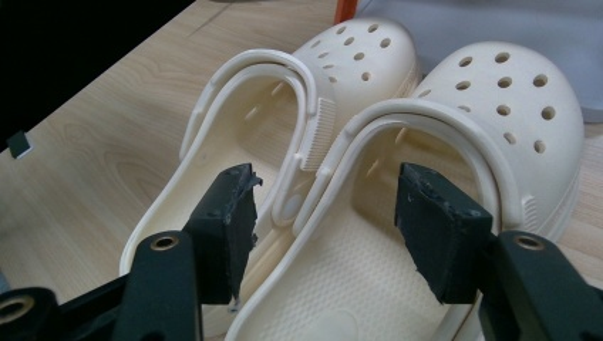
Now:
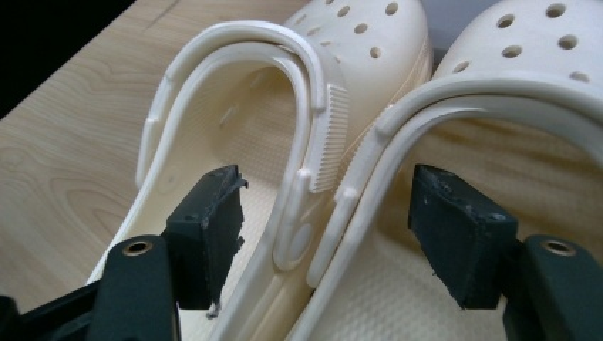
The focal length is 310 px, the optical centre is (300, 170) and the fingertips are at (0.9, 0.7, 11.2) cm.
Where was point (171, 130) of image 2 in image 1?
[209, 120]
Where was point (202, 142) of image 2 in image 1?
[230, 132]
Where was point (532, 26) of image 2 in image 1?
[483, 67]
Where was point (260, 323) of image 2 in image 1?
[257, 263]
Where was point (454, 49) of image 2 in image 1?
[427, 78]
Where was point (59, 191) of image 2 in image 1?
[111, 162]
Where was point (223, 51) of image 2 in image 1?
[252, 68]
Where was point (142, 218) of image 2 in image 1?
[177, 190]
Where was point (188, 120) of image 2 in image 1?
[222, 114]
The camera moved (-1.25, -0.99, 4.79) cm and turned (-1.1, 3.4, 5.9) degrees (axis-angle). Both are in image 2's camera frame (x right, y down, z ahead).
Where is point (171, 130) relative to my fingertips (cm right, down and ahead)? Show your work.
Same point in image 1: (209, 120)
Lens distortion: small
Corrected for the turn = (209, 120) rotated by (1.1, -3.4, -5.9) degrees = (183, 124)
Disparity in x = 183 - 171 = 12 px
Pixels from centre = 183 - 300 = -117 px
Depth = (focal length · move right - pixels from centre · move ahead) / disparity = (310 · (-1.25) - (-117) · 4.79) / 12 = (-387.5 - (-560.43)) / 12 = 172.93 / 12 = 14.4 cm
Right of the camera = (x - centre x) · depth / focal length = (171 - 300) · 14.4 / 310 = -6.0 cm
Down from the camera = (y - centre y) · depth / focal length = (130 - 170) · 14.4 / 310 = -1.9 cm
From the fingertips = (right, down, depth) - fingertips = (-6.0, -1.9, 14.4) - (0.9, 0.7, 11.2) = (-6.9, -2.6, 3.2) cm
Between the fingers? no
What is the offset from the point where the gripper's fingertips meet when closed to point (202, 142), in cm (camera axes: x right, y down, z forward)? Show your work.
Same point in image 1: (230, 132)
Lens distortion: small
Corrected for the turn = (230, 132) rotated by (1.1, -3.4, -5.9) degrees = (206, 134)
Disparity in y = 134 - 142 = -8 px, too small to triangulate
Depth by eye ≈ 16.6 cm
Right of the camera = (x - centre x) · depth / focal length = (202 - 300) · 16.6 / 310 = -5.2 cm
Down from the camera = (y - centre y) · depth / focal length = (142 - 170) · 16.6 / 310 = -1.5 cm
From the fingertips = (right, down, depth) - fingertips = (-5.2, -1.5, 16.6) - (0.9, 0.7, 11.2) = (-6.1, -2.2, 5.4) cm
Between the fingers? no
